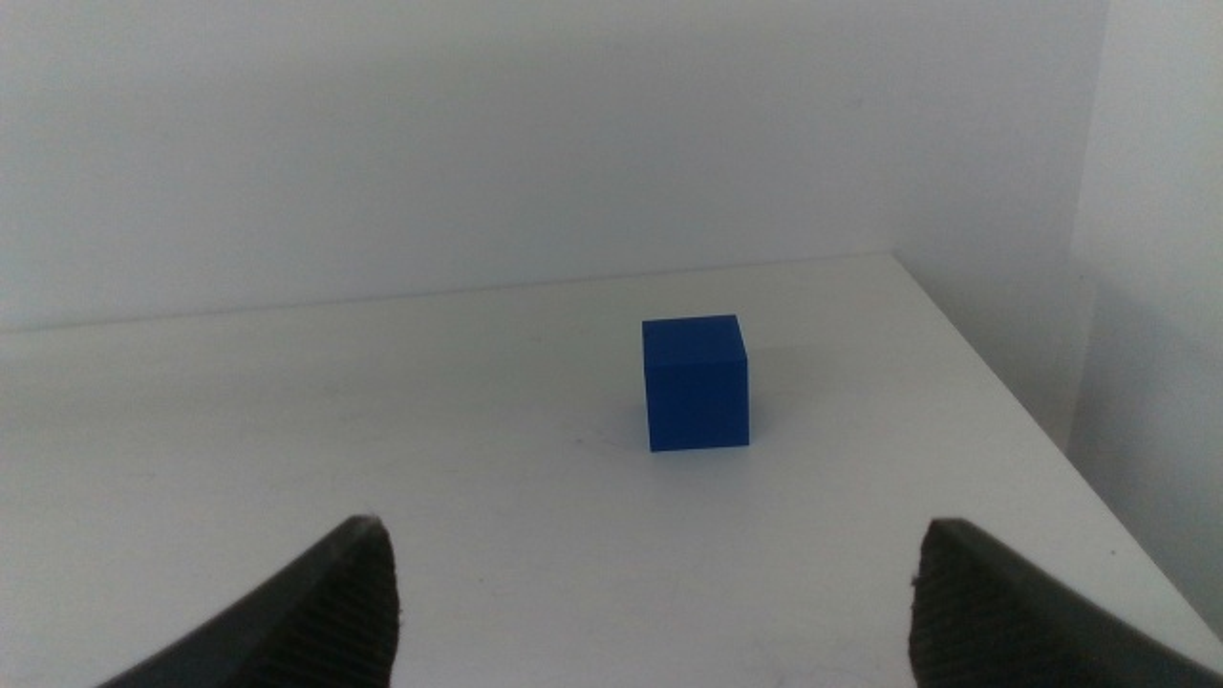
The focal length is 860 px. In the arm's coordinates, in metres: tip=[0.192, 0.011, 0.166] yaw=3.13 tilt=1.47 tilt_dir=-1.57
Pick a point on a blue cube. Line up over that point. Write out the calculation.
Blue cube: at (694, 344)
Spot straight below the gripper: below the image
Offset right in the image ≈ 0.026 m
Offset up in the image ≈ 0.307 m
Image right, in the arm's axes = (cos(yaw), sin(yaw)) = (cos(3.13), sin(3.13)) = (-1.000, 0.012)
Image up, in the arm's axes = (-sin(yaw), cos(yaw)) = (-0.012, -1.000)
Move = offset right × image right + offset up × image up = 0.026 × (-1.000, 0.012) + 0.307 × (-0.012, -1.000) = (-0.030, -0.307) m
New position = tip + move = (0.192, 0.011) + (-0.030, -0.307) = (0.162, -0.296) m
Length of the move = √((-0.030)² + (-0.307)²) = 0.308 m
Lined up before the move (within 0.02 m)? 0.308 ≥ 0.02, so no
